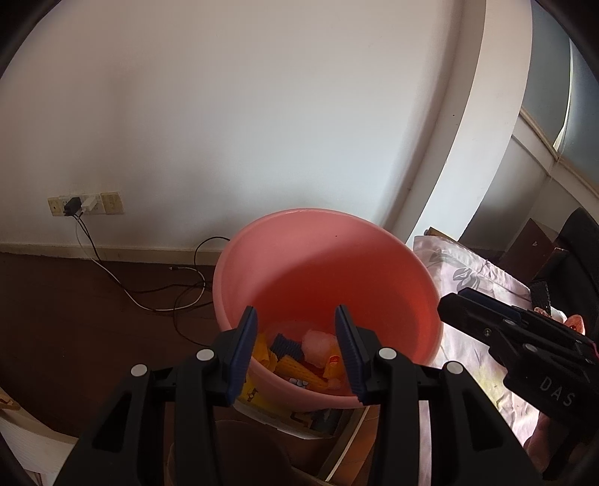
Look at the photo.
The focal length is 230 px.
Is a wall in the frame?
Yes
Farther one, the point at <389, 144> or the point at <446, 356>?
point at <389, 144>
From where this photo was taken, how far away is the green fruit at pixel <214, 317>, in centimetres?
Green fruit not visible
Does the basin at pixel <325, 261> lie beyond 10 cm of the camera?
Yes
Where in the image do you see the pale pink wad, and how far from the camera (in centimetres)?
<318, 345>, 32.5 cm
